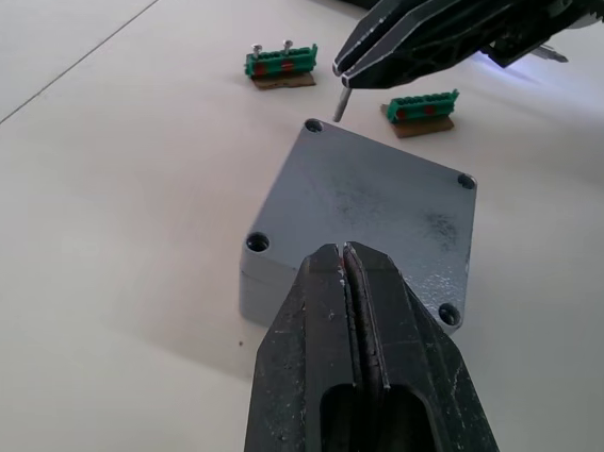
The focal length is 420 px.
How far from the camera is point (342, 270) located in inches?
3.09

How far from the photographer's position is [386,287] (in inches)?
2.85

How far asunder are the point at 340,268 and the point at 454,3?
4.02 inches

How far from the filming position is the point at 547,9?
143mm

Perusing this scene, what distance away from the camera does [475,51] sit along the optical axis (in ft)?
0.482

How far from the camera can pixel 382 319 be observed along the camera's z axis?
66mm

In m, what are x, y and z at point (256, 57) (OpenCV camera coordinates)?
(-0.028, -0.103, 0.254)

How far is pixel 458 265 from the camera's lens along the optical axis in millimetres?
148

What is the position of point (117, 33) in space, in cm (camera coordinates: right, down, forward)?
(-12.2, -12.7, 27.2)

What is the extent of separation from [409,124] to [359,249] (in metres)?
0.201

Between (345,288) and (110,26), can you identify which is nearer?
(345,288)

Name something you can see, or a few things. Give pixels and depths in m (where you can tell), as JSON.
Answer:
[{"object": "lid", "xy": [370, 204], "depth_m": 0.154}, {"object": "screw", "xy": [340, 103]}]

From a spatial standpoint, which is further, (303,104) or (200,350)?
(303,104)

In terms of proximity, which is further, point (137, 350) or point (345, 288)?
point (137, 350)

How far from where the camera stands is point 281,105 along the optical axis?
0.850 feet

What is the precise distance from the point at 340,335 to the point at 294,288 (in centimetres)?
1.4

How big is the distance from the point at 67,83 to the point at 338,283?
0.238 m

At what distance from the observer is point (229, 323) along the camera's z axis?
0.176 meters
